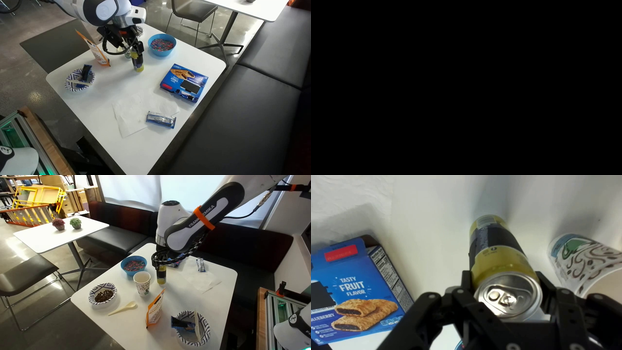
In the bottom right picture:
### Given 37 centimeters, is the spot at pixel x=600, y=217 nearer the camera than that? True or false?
True.

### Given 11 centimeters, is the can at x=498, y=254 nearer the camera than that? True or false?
False.

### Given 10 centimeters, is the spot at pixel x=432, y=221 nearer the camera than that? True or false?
False.

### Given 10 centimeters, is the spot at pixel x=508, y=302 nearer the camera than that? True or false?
False.

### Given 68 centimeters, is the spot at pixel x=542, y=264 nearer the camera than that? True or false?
True.

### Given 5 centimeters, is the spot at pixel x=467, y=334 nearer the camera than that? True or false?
False.

